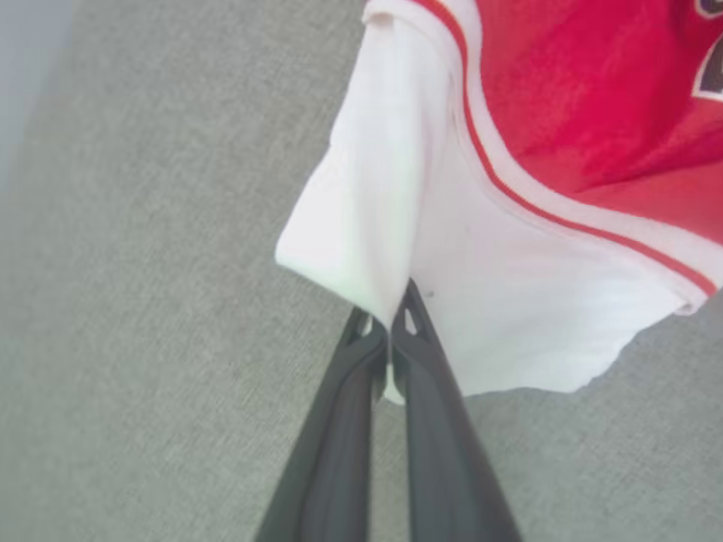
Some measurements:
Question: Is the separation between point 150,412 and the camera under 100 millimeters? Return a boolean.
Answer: false

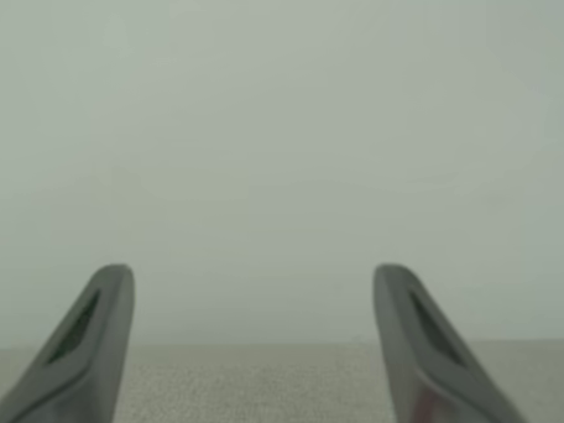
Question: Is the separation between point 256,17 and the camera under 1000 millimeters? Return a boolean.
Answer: true

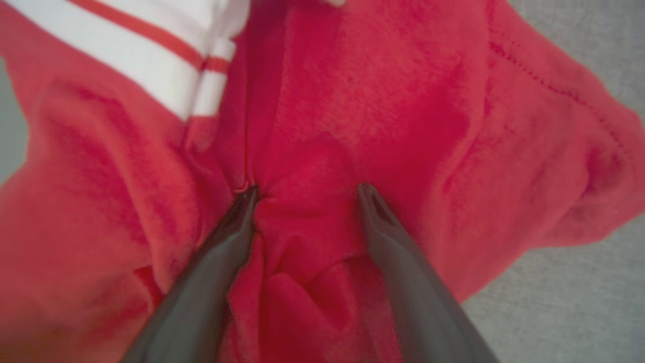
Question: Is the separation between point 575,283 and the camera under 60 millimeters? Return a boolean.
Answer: false

